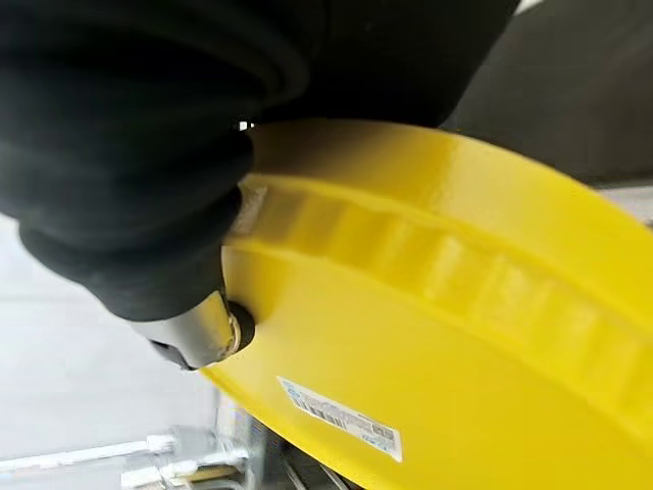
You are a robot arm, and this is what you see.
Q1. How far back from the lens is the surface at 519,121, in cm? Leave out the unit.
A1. 14.3

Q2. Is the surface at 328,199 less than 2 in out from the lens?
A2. no

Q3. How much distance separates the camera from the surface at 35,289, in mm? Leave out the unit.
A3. 286

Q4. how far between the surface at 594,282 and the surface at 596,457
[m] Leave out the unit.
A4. 0.081

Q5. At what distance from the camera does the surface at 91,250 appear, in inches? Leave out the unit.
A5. 2.4

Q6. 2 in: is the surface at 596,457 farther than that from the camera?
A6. yes

